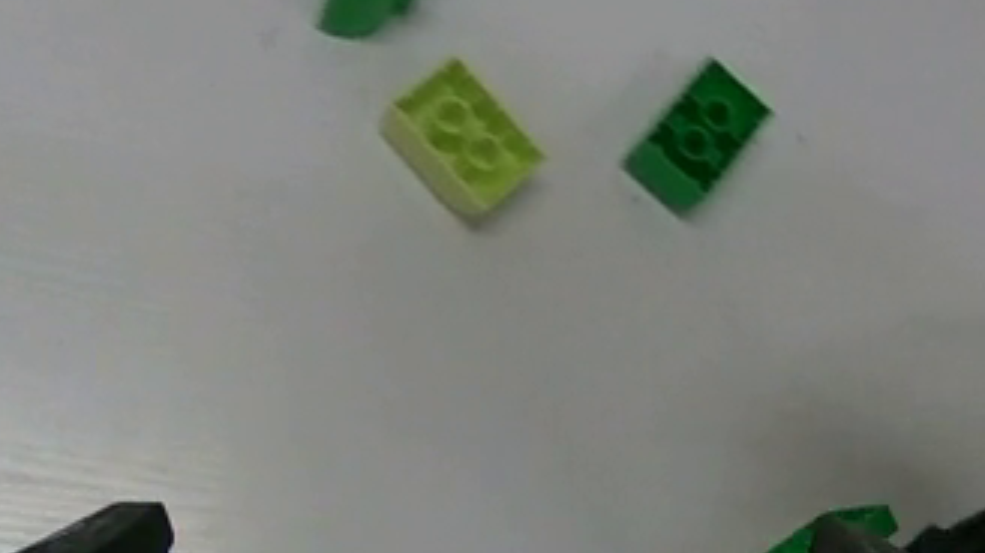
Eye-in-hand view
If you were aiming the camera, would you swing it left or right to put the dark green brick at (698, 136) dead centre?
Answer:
right
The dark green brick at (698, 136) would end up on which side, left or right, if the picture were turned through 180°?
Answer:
left
